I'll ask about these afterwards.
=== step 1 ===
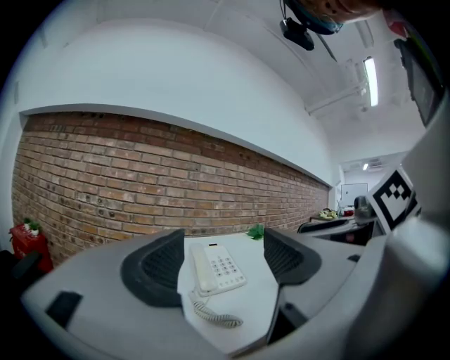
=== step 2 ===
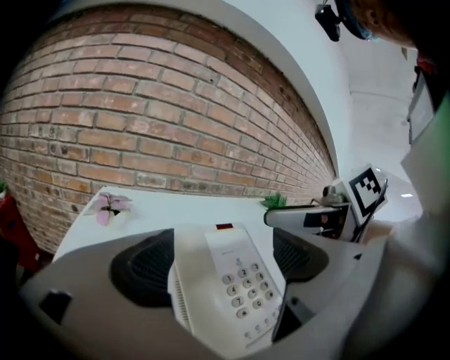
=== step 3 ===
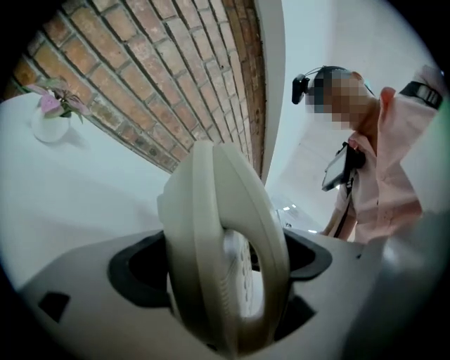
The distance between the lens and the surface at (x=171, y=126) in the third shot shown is 32 centimetres.
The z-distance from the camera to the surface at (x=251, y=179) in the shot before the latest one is 53 centimetres.
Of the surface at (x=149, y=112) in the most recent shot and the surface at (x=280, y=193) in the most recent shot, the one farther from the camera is the surface at (x=280, y=193) in the most recent shot.
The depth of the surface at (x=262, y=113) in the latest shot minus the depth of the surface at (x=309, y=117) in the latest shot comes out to -61 centimetres.
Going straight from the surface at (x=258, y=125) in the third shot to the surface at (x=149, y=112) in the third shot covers 68 centimetres.
